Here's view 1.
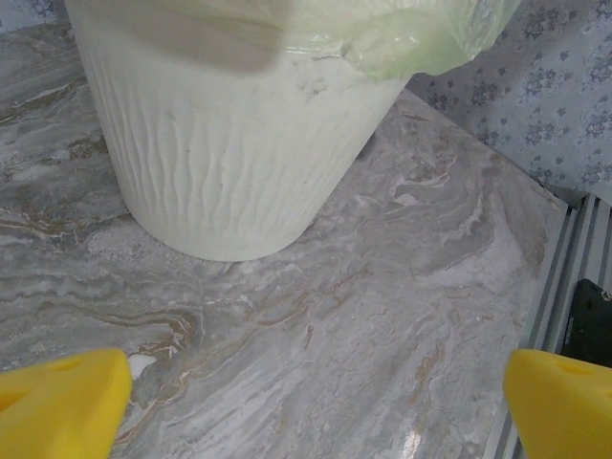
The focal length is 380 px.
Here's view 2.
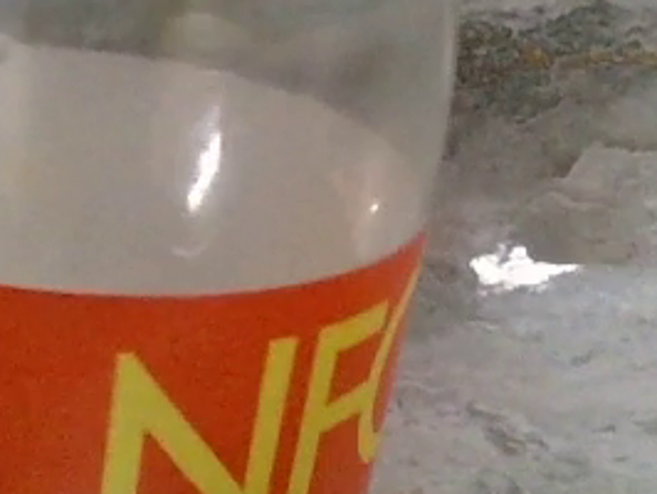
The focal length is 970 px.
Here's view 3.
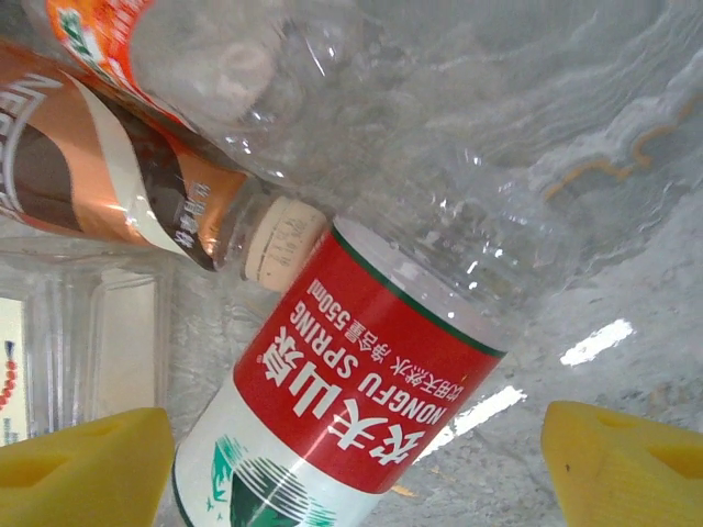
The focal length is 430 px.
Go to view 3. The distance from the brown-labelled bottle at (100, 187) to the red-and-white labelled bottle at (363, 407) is 10.1 cm.
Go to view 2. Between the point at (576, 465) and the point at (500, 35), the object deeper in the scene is the point at (576, 465).
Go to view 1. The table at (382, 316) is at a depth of 39.3 cm.
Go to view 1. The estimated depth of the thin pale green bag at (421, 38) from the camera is 16.9 cm.
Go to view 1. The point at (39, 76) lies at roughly 42.7 cm from the camera.
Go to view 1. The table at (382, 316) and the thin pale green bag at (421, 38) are 28.7 cm apart.
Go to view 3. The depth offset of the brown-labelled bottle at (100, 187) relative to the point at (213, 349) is -5.2 cm.
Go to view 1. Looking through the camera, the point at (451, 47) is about 17.5 cm away.
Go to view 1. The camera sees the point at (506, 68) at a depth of 61.3 cm.
